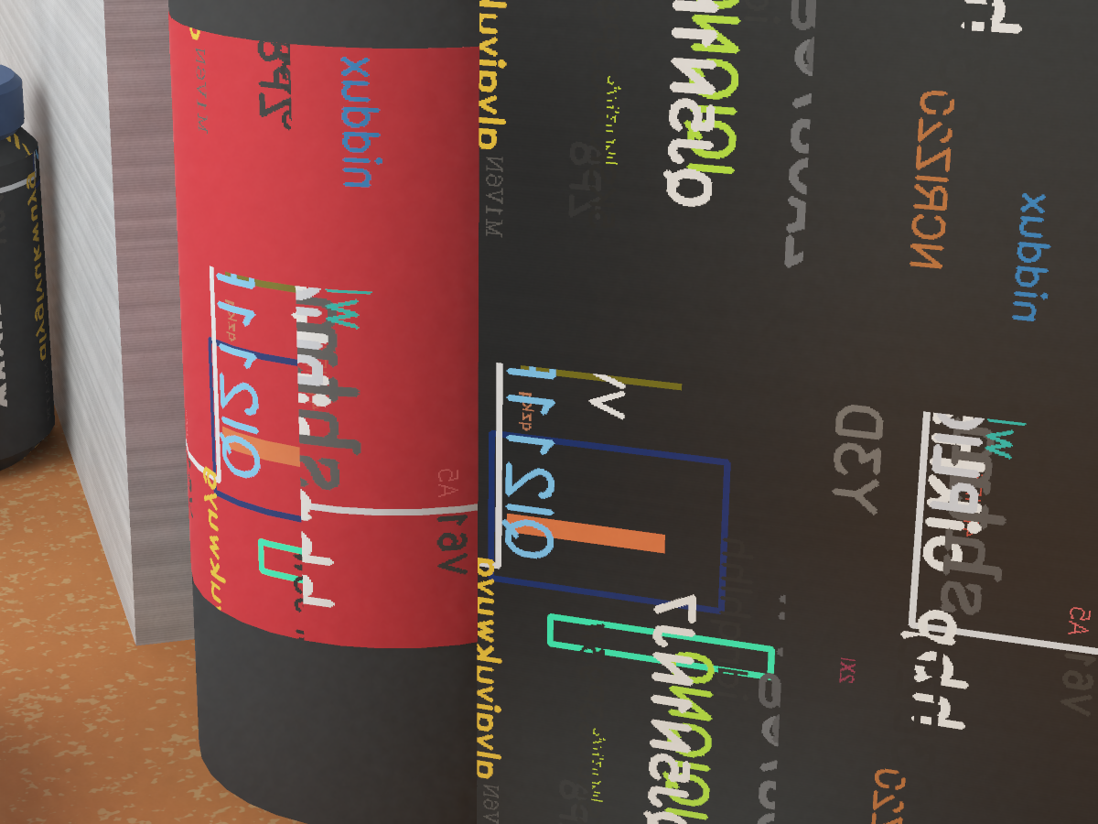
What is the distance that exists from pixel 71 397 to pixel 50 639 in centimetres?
11.9

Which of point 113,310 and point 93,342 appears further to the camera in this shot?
point 93,342

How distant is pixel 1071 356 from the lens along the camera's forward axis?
272 millimetres

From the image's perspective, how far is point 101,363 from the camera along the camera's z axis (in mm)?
544

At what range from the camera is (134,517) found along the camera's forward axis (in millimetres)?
513

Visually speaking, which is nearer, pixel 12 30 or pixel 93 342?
pixel 93 342

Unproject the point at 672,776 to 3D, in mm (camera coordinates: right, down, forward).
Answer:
(17, 50, 307)

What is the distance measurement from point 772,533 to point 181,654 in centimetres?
25.8

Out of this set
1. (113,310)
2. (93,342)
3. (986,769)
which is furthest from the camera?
(93,342)

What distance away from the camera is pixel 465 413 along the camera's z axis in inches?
16.38

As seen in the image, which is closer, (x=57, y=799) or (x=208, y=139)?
(x=208, y=139)

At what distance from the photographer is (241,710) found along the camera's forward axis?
0.447 m

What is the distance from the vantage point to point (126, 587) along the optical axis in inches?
20.94

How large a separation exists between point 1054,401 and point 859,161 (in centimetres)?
3.8

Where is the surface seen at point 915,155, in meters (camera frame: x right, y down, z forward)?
(0.044, -0.031, 0.270)

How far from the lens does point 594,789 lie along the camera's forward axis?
0.312 meters

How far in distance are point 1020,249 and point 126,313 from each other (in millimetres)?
273

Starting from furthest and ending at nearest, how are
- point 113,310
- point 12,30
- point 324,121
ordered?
1. point 12,30
2. point 113,310
3. point 324,121

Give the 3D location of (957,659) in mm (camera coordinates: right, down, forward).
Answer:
(53, 32, 288)

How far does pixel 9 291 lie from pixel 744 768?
0.366 meters

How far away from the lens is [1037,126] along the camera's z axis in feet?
0.868

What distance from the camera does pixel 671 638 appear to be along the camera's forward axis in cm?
30.1

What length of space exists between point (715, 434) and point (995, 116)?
55mm
